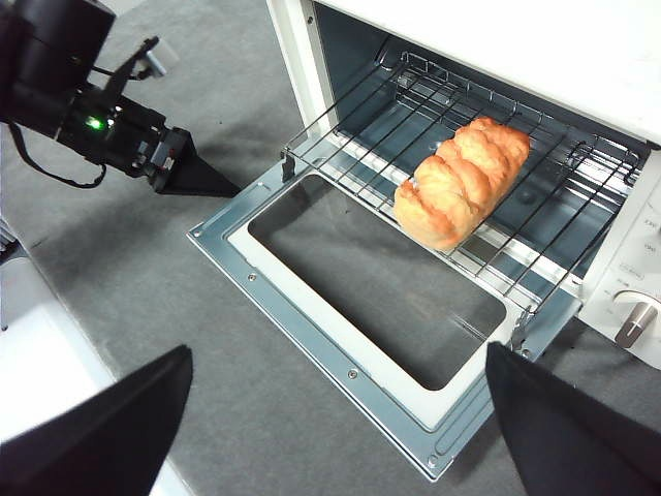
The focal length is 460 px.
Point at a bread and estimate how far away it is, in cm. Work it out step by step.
Location: (460, 183)
Endpoints: (409, 234), (514, 129)
Apparent span = √((514 − 409)² + (234 − 129)²) = 148 px
Physical span ≈ 10.8 cm
Depth = focal length × physical span ÷ apparent span = 460 × 10.8 ÷ 148 = 33.6 cm
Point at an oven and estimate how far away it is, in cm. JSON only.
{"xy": [396, 317], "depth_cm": 39.7}
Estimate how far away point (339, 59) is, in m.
0.418
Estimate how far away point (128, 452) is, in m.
0.091
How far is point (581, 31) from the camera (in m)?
0.245
